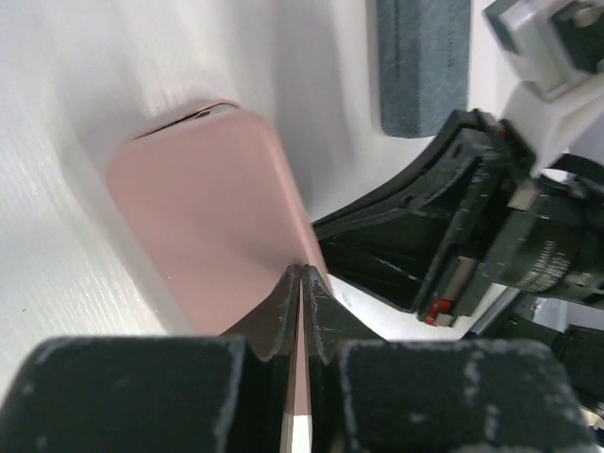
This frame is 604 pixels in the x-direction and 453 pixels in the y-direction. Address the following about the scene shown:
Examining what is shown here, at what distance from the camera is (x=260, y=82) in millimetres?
200

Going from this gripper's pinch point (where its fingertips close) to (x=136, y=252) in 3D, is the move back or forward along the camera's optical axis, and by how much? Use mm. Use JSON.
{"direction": "forward", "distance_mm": 26}

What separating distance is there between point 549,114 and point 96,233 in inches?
7.80

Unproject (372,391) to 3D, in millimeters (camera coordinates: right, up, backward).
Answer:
(6, -14, -31)

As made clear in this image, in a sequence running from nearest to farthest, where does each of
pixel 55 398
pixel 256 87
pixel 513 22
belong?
pixel 55 398
pixel 513 22
pixel 256 87

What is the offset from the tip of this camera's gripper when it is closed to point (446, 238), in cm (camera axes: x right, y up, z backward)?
(6.9, 1.2, -2.2)

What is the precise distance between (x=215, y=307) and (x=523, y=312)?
0.489m

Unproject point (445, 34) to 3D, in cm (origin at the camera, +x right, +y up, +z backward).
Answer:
(9.5, 12.7, -24.2)

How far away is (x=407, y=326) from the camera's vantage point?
346 mm

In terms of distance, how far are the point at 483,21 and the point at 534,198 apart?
0.265 meters

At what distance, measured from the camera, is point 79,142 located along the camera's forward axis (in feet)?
0.498

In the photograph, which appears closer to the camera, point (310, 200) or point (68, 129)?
point (68, 129)

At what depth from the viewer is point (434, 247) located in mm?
185

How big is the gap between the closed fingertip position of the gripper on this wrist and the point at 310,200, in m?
0.095

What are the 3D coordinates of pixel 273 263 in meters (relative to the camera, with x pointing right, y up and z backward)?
(-0.012, -0.015, -0.148)

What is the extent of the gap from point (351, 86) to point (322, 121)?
0.034 metres

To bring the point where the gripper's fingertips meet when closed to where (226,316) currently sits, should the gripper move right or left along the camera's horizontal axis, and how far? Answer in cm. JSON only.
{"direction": "left", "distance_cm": 3.3}

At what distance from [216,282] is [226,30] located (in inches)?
4.88

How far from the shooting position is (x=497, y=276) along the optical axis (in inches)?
6.56

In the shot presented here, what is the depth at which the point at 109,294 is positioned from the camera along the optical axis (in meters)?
0.171

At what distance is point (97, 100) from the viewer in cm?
15.3

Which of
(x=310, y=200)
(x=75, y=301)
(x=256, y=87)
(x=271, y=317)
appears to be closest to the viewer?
(x=271, y=317)

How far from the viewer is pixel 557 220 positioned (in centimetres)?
16.2

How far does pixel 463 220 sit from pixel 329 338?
0.369 feet

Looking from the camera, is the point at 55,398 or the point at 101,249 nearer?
the point at 55,398

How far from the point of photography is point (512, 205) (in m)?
0.148
